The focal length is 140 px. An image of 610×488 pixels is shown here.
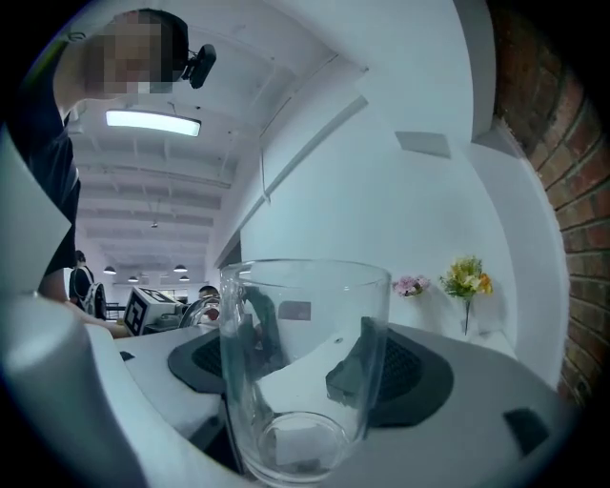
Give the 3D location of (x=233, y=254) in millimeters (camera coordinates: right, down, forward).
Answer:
(-1820, 206, 3375)

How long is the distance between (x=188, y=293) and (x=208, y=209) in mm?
4165

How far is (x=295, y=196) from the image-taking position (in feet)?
3.792

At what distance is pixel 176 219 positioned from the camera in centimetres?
342.2

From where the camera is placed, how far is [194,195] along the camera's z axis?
3.053m

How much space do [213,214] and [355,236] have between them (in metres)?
4.615

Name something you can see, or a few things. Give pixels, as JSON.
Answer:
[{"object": "clear glass cup", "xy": [299, 367]}]

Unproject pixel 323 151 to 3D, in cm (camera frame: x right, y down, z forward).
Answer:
(12.4, -69.6, 94.0)

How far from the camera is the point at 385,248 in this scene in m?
0.622

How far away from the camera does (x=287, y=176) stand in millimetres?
1271

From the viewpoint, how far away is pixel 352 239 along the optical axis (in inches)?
29.87

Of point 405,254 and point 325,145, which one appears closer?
point 405,254

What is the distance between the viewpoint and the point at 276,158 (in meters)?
1.335

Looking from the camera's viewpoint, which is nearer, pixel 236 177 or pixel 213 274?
pixel 236 177

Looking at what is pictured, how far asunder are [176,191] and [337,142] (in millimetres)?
3884

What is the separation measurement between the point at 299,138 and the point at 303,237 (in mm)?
863

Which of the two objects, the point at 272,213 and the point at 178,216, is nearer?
the point at 272,213

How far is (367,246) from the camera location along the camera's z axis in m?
0.692
